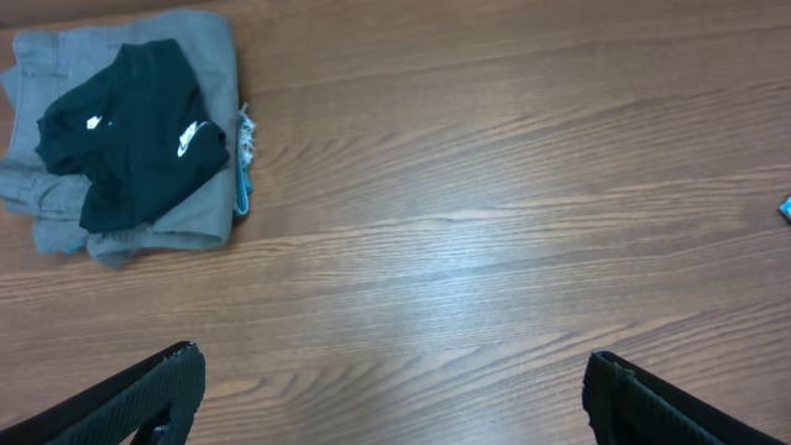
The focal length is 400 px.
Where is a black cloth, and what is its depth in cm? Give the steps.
Pixel: (116, 125)
Edge pixels: (69, 173), (201, 96)
Span in pixels = √((201 - 69)² + (173 - 96)²) = 153 px
Physical span ≈ 16.1 cm
Distance from the camera = focal length · physical span / span in pixels = 400 · 16.1 / 153 = 42.1 cm
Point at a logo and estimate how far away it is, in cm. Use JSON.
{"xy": [186, 137], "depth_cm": 41.9}
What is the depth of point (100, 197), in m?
0.414
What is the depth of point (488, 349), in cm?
46.1
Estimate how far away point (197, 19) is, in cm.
46.1
